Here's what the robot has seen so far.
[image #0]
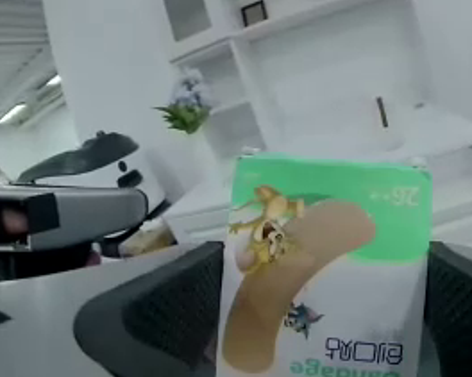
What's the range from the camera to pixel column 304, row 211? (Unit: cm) Roughly 9.0 centimeters.
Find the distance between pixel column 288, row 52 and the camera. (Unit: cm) Roughly 111.1 centimeters.
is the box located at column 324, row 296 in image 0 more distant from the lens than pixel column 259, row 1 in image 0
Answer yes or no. No.
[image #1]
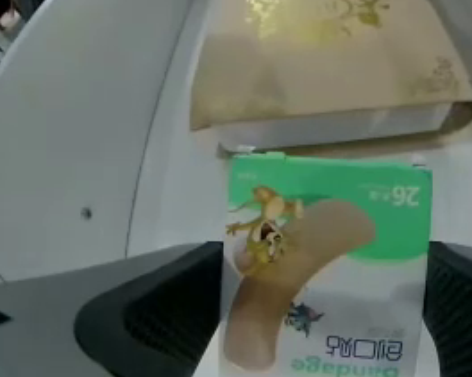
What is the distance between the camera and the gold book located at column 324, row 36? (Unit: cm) Roughly 13.5 centimeters.
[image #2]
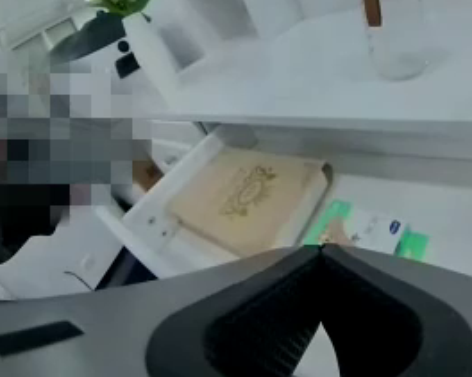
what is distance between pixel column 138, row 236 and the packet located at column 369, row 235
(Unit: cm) Roughly 32.5 centimeters.
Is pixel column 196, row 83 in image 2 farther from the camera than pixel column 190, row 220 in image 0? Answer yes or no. No.
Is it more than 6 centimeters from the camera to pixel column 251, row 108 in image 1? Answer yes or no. Yes.
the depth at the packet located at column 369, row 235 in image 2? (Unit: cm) Roughly 27.3 centimeters.
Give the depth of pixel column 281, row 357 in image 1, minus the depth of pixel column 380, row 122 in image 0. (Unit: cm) -54.2 centimeters.
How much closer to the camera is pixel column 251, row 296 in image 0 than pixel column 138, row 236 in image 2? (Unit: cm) 33.6 centimeters.
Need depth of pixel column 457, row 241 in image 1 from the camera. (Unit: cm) Roughly 12.0 centimeters.
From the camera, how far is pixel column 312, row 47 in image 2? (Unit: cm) Roughly 49.0 centimeters.
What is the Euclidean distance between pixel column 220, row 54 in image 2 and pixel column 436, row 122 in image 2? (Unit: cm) Roughly 73.1 centimeters.
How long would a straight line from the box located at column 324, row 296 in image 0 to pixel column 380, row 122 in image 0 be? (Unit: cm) Roughly 67.8 centimeters.
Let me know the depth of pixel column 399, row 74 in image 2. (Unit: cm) Roughly 24.9 centimeters.
